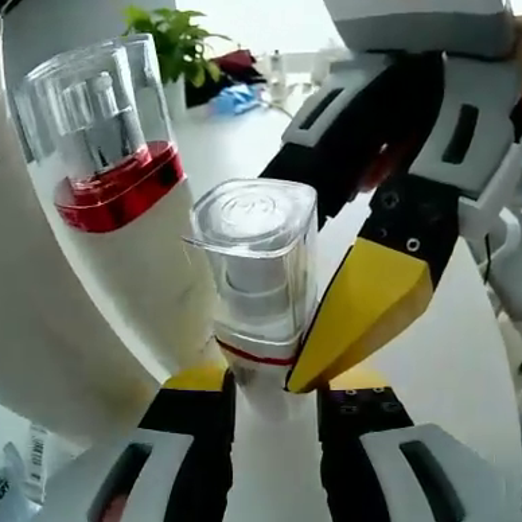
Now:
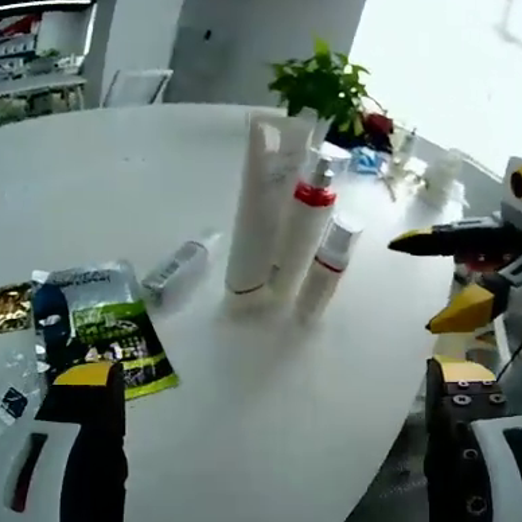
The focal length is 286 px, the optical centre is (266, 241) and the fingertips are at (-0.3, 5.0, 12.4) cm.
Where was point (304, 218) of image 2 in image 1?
[129, 255]
